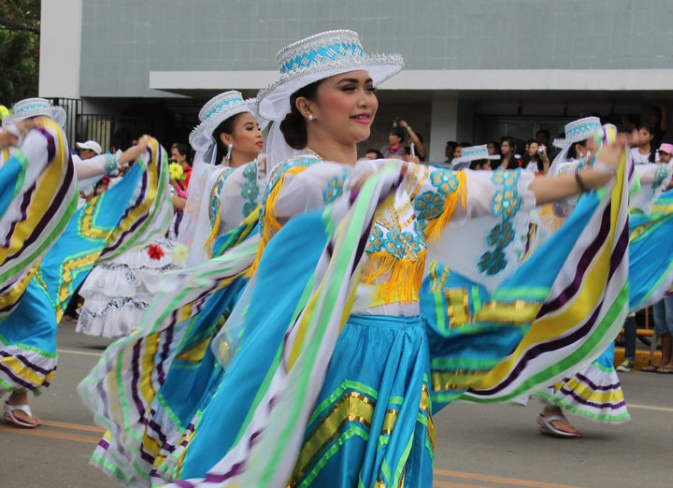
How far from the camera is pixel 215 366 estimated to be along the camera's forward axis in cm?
480

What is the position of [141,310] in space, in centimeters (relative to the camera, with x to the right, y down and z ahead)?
(-182, 62, 1046)

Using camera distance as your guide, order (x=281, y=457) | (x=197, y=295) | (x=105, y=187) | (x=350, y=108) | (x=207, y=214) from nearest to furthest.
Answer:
(x=281, y=457) < (x=350, y=108) < (x=197, y=295) < (x=207, y=214) < (x=105, y=187)

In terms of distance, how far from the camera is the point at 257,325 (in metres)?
3.05

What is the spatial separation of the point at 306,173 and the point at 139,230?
4834 mm

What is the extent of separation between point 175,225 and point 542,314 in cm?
803

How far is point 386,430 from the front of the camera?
117 inches

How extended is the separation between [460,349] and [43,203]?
3.19m

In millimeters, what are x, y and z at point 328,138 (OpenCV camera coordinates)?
(-24, -319, 3393)

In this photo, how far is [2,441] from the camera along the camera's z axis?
20.2 ft

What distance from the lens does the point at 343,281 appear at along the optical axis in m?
2.76

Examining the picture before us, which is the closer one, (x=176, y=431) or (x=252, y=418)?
(x=252, y=418)

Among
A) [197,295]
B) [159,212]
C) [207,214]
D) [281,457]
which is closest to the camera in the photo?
[281,457]

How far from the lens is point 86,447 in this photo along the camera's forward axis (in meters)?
6.04

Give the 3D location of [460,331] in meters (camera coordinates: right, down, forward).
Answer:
(0.37, 0.26, 3.36)

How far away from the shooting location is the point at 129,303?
1044 cm

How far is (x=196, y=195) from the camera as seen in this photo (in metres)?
5.85

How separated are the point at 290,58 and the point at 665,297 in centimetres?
657

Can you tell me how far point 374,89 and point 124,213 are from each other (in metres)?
4.31

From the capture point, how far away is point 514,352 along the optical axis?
352 centimetres

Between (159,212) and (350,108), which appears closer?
(350,108)

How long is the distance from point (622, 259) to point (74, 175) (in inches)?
139

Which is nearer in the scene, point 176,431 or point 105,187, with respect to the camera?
point 176,431
